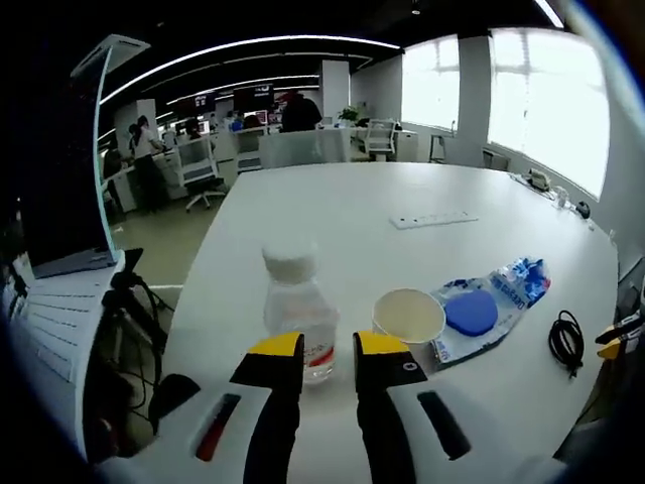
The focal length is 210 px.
how far away is the spot at (502, 190) from the spot at (463, 128)
Use m. Number only.
2.4
What's the depth to the spot at (250, 81) in m? Number only.
4.2
Let me know how far beyond the spot at (301, 318) the spot at (257, 144) sits along the viewing direction. Use m. Number only.
2.0
Tell me how far it is between the spot at (160, 133) and the spot at (301, 318). Use m. Number only.
3.6
Which is at a greater distance from the camera, the spot at (502, 190) or the spot at (160, 133)?
spot at (160, 133)
So how far away from us is the spot at (463, 128) in this picture in m? Number only.
2.4
I'd like to know the distance between the spot at (257, 144) and the spot at (248, 382). Use m. Number only.
2.5
